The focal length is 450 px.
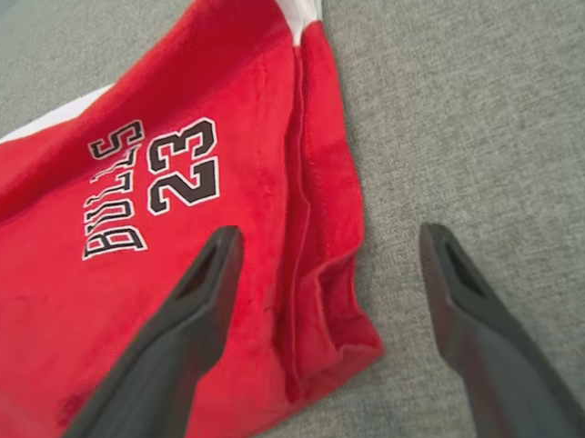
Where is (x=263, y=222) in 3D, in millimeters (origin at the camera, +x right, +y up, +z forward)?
(-9, -1, 145)

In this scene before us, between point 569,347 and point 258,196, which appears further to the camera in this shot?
point 258,196

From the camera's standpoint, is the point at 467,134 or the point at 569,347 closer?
the point at 569,347

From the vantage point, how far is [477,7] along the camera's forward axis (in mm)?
135

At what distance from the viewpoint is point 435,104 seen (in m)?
0.132

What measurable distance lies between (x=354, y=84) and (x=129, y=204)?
0.325 ft

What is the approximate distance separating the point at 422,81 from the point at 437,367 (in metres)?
0.084

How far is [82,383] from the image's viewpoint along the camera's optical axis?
0.546ft

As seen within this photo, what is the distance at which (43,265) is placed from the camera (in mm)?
197

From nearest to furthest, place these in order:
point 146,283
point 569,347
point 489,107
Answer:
point 569,347, point 489,107, point 146,283

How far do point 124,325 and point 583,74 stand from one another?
16.7 centimetres

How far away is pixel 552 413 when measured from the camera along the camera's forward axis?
0.196 ft

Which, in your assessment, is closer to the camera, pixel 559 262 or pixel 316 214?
pixel 559 262

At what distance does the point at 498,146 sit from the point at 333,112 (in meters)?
0.052

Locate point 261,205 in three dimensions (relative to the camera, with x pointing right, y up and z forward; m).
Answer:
(-0.010, 0.004, 0.148)

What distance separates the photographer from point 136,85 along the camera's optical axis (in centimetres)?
17.2

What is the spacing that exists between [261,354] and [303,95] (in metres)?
0.084

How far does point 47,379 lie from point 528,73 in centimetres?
19.7

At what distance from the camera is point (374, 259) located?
0.129 metres

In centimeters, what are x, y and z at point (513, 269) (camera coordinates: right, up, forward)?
(5.6, -1.3, 11.1)

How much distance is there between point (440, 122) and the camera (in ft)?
0.426

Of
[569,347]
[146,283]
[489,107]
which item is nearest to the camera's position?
[569,347]

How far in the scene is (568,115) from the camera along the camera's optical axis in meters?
0.114
